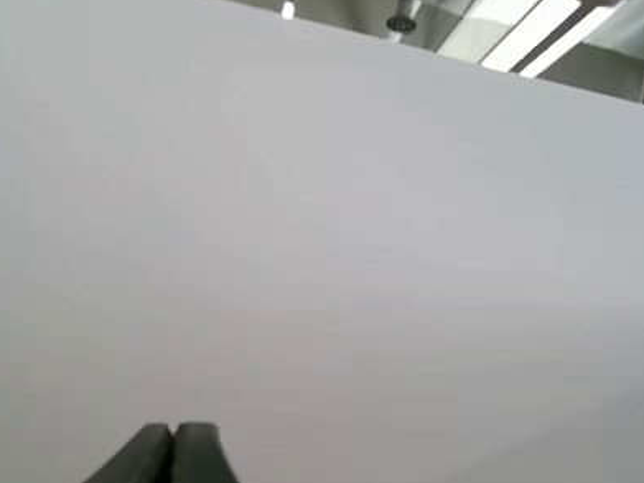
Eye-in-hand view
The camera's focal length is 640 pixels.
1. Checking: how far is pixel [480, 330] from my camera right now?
0.529 meters
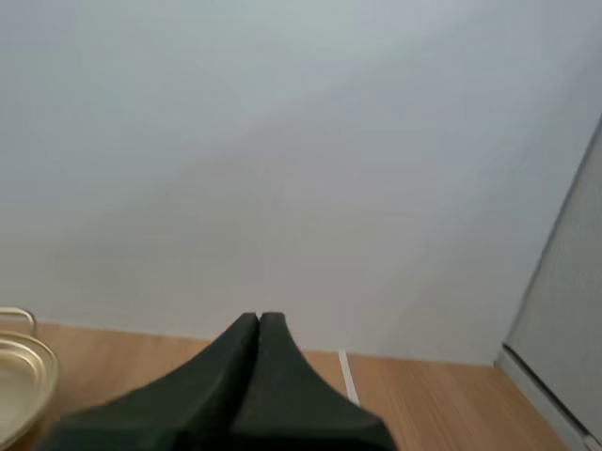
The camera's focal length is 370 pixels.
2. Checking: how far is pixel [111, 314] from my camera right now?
0.516 meters
